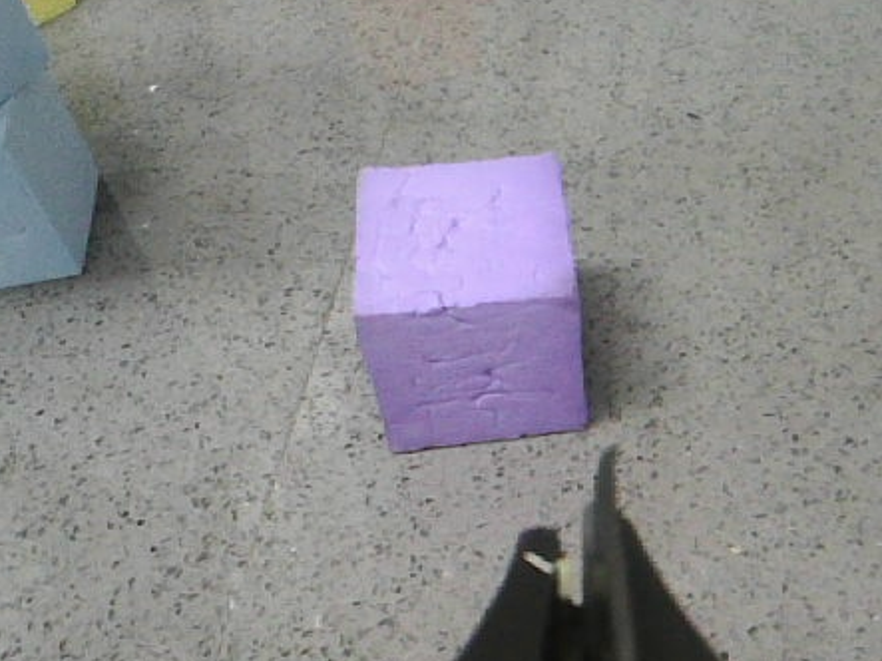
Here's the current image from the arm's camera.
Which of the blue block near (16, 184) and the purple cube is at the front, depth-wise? the purple cube
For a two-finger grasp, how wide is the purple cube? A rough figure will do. 2 inches
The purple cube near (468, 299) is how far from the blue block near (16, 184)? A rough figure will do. 7 inches
